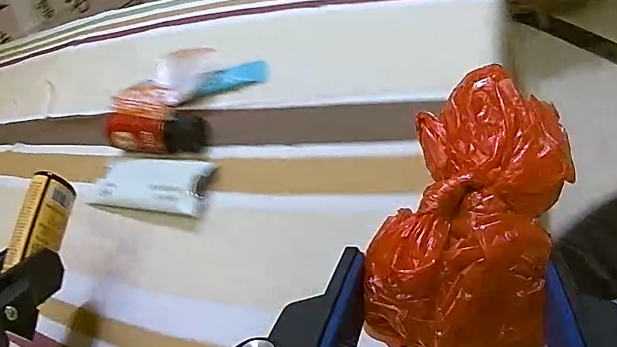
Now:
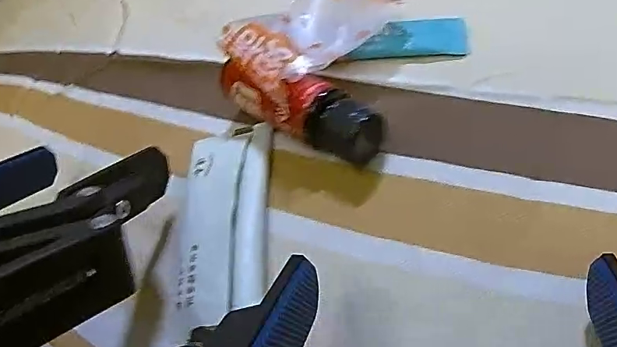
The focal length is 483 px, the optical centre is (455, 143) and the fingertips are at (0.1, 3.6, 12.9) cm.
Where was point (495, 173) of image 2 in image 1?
[273, 146]
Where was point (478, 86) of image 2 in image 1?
[269, 99]
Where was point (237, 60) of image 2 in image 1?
[122, 112]
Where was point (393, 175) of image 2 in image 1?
[214, 159]
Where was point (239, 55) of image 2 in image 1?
[124, 108]
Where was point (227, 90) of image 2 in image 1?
[111, 136]
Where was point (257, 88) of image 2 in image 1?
[130, 129]
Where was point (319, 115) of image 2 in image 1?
[171, 134]
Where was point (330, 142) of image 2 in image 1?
[180, 146]
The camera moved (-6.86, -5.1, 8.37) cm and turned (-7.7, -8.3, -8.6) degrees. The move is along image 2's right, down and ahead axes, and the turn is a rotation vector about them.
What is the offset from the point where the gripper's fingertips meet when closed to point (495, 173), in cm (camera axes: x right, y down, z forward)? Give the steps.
In image 1: (273, 146)
Lens distortion: too large to triangulate
Estimated depth ≈ 15.8 cm
Right of the camera = (x - centre x) · depth / focal length = (495 - 455) · 15.8 / 483 = 1.3 cm
Down from the camera = (y - centre y) · depth / focal length = (173 - 143) · 15.8 / 483 = 1.0 cm
From the fingertips = (right, down, depth) - fingertips = (1.3, 1.0, 15.8) - (0.1, 3.6, 12.9) = (1.2, -2.6, 2.9) cm
Between the fingers? no
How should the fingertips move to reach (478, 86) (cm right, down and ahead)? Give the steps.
In image 1: (269, 99)
Lens distortion: too large to triangulate
Estimated depth ≈ 18.4 cm
Right of the camera = (x - centre x) · depth / focal length = (478 - 455) · 18.4 / 483 = 0.9 cm
Down from the camera = (y - centre y) · depth / focal length = (86 - 143) · 18.4 / 483 = -2.2 cm
From the fingertips = (right, down, depth) - fingertips = (0.9, -2.2, 18.4) - (0.1, 3.6, 12.9) = (0.8, -5.8, 5.5) cm
Between the fingers? no
